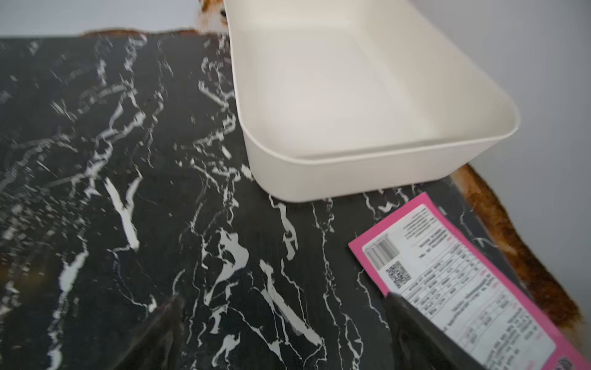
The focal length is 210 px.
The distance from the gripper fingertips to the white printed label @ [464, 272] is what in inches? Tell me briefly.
About 7.5 inches straight-line.

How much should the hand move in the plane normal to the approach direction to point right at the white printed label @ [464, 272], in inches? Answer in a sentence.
You'd move 6.4 inches to the right and 2.5 inches down.

